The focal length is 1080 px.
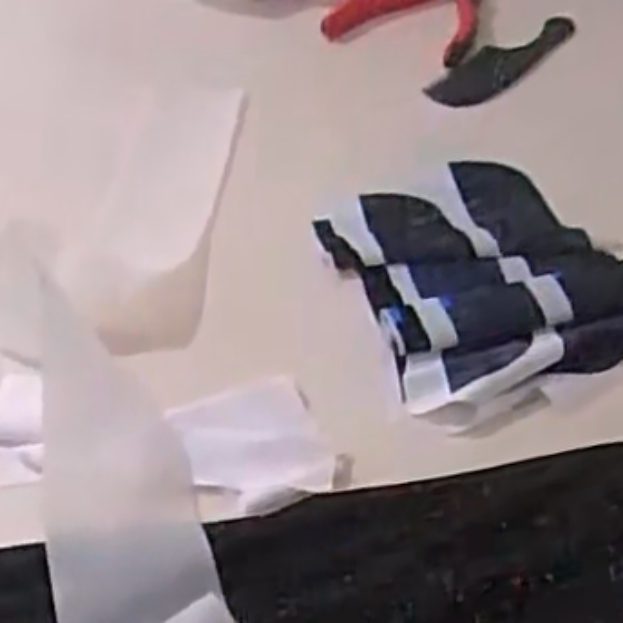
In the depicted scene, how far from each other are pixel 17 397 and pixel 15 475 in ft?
0.162

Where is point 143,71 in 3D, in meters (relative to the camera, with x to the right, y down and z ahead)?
(-0.134, -0.192, 0.913)

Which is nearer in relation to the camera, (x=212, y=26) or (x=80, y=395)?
(x=80, y=395)

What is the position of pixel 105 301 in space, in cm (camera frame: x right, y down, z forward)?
(-11.1, -0.5, 60.5)

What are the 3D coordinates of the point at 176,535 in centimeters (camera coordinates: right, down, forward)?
(-5.9, 9.8, 47.6)

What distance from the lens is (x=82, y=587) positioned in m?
0.451

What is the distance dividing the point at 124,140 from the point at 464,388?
0.474 meters

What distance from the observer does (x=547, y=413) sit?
20.62 inches

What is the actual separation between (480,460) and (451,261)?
0.148 metres

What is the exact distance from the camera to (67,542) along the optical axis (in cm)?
47.8

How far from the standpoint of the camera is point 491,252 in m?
0.615

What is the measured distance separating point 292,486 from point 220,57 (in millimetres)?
491

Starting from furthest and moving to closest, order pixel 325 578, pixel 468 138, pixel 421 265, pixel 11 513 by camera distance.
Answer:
1. pixel 468 138
2. pixel 421 265
3. pixel 11 513
4. pixel 325 578

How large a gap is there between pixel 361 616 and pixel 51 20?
2.165 feet

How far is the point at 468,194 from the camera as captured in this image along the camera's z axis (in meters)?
0.701

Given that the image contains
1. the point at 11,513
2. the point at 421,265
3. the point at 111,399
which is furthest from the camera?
the point at 421,265

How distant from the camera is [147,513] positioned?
0.489 metres

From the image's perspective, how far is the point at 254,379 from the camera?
54.9 centimetres

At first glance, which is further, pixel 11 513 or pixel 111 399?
pixel 111 399

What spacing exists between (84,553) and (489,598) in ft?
0.575

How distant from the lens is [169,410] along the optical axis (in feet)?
1.766

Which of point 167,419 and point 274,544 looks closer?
point 274,544

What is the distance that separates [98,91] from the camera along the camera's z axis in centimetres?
93.2
